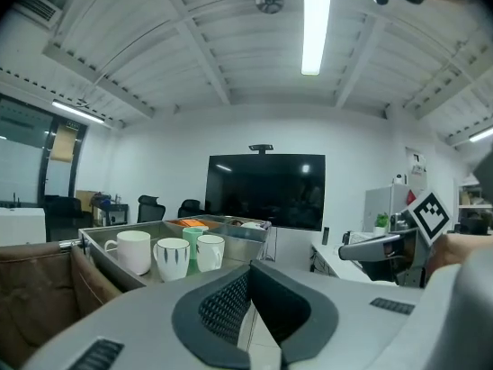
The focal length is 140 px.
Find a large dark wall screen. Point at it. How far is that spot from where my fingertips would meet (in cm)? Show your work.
Where the fingertips would meet: at (257, 258), depth ≈ 11.0 cm
Large dark wall screen: at (266, 188), depth ≈ 128.9 cm
Ahead = object depth - fingertip depth = 128.9 - 11.0 = 117.9 cm
Right of the fingertips ≈ 16.7 cm
Down from the fingertips ≈ -13.0 cm
Straight-line distance = √(ahead² + right² + down²) = √(117.9² + 16.7² + (-13.0)²) = 119.8 cm
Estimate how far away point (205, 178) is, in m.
1.957
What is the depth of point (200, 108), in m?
2.088
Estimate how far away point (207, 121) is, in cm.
203.0
